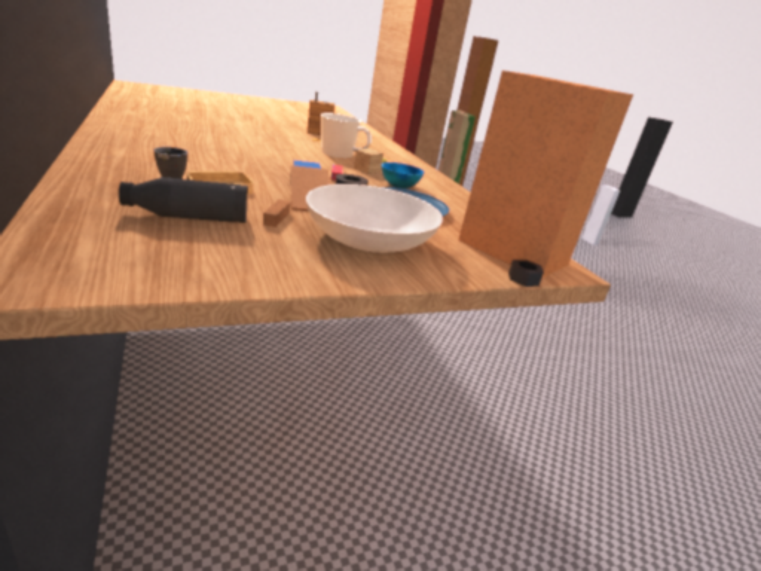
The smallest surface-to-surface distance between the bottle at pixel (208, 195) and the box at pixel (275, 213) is 2 centimeters.
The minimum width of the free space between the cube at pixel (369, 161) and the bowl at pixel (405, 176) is 4 centimeters.
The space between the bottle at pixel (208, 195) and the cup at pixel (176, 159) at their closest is 12 centimeters.
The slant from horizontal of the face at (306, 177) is 15°.
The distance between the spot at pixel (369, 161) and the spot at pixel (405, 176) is 11 centimeters.
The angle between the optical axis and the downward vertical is 63°.
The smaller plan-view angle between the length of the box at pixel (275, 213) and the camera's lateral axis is 83°.
